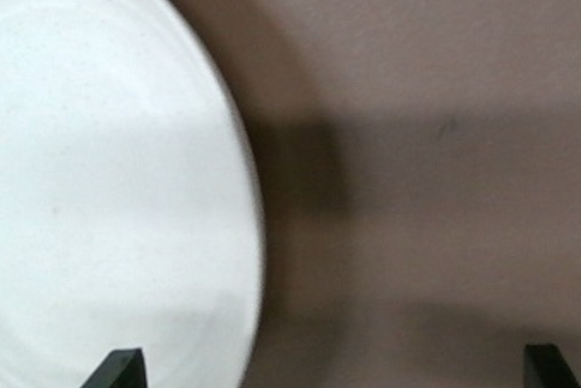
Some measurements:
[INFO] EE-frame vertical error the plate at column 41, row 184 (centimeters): 2.6 up
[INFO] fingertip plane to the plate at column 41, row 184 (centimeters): 8.7
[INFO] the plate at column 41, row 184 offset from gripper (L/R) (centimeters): 11.4 left
